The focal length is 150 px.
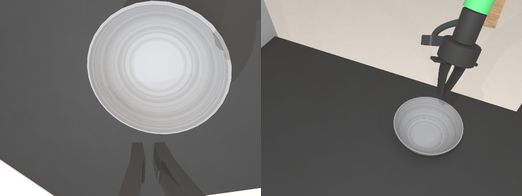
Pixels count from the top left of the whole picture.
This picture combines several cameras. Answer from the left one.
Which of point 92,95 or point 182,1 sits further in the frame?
point 92,95

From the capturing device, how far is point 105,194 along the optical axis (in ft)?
1.954

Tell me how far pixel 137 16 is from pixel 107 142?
31.4 centimetres

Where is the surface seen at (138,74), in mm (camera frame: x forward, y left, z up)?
(254, -14, 40)

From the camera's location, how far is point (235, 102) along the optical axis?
23.4 centimetres

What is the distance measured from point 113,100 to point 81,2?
15.5cm

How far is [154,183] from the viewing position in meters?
0.436

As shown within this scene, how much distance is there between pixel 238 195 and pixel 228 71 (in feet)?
6.592

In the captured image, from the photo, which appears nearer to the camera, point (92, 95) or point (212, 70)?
point (212, 70)

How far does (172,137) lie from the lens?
314mm

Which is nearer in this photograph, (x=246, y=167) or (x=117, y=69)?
(x=117, y=69)

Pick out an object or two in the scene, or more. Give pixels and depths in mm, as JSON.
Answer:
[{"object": "bowl", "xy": [159, 67], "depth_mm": 236}]

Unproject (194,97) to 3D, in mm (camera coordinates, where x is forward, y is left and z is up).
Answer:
(222, -94, 1)

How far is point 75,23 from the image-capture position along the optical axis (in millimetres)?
243

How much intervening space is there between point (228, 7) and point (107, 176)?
530 mm

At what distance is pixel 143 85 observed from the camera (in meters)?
0.261

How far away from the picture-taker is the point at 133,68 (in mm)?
250

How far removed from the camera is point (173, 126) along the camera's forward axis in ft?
0.756
